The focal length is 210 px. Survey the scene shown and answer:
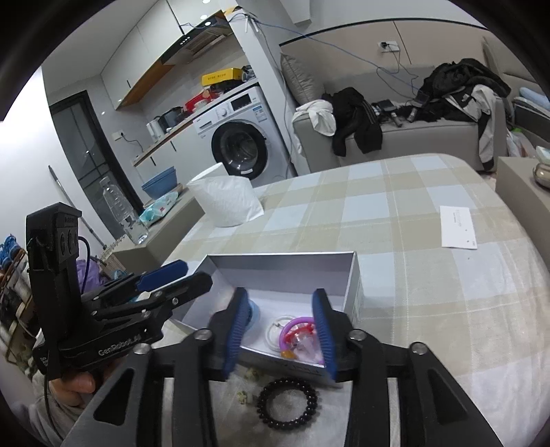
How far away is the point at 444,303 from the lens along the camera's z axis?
0.15m

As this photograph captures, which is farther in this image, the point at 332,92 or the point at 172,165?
the point at 172,165

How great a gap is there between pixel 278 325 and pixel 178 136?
1.88 metres

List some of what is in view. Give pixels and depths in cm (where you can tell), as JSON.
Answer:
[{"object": "black beaded bracelet", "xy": [287, 402]}, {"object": "purple ring", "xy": [303, 321]}, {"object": "open silver box", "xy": [350, 279], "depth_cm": 14.4}, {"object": "checked tablecloth", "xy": [429, 275], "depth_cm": 17.9}]

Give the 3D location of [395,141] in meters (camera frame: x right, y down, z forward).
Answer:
(0.590, -0.503, 0.899)

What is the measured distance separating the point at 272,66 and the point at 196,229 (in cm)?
119.7

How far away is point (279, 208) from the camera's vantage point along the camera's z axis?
1.387ft

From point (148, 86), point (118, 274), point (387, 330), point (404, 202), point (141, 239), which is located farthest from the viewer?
point (148, 86)

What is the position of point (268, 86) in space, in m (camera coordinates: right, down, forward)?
(-0.081, -0.982, 1.102)

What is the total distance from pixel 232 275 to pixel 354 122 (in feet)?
3.73

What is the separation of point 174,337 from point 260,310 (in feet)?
0.45

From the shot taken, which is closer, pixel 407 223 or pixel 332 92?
pixel 407 223

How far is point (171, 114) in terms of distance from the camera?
1.50m

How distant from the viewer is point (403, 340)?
0.474ft

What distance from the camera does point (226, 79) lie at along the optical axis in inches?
45.74

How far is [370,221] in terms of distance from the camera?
0.932ft

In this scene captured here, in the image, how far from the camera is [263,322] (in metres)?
0.22

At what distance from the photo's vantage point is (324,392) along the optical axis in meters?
0.14
